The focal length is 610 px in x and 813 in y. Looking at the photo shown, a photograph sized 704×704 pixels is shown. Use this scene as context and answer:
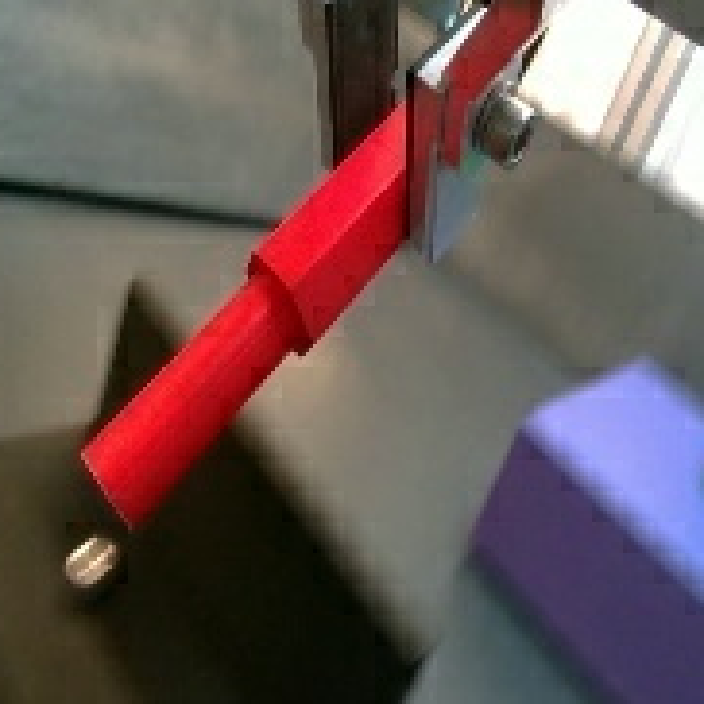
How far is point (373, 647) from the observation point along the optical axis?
0.14m

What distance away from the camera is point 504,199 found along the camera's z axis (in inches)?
22.03

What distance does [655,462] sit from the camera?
0.28 meters

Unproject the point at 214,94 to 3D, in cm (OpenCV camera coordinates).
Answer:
(-9.5, -13.4, 41.4)

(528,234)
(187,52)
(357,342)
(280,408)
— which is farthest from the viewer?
(528,234)

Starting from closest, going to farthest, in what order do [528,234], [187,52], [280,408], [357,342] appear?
[280,408] → [357,342] → [187,52] → [528,234]

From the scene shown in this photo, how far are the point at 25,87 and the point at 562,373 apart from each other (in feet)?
1.41

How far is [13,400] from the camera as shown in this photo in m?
0.20

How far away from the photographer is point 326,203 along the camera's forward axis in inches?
5.29

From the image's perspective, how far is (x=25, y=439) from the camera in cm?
18.2

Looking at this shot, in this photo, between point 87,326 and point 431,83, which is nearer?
point 431,83

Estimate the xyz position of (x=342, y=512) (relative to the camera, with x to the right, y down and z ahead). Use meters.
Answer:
(-0.004, 0.047, 0.242)

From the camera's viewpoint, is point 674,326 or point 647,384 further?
point 674,326

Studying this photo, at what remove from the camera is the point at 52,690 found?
0.444 ft

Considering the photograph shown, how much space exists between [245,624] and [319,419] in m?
0.13

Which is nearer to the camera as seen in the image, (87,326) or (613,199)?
(87,326)

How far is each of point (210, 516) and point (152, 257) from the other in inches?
7.30

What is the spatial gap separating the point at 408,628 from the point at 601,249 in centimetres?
44.5

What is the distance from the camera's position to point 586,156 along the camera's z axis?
0.52m

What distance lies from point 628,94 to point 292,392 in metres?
0.44

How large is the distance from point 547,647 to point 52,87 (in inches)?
12.45

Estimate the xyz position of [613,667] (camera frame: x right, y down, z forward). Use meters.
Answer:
(0.097, 0.087, 0.225)

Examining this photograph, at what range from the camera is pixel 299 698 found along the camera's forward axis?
14.8 centimetres
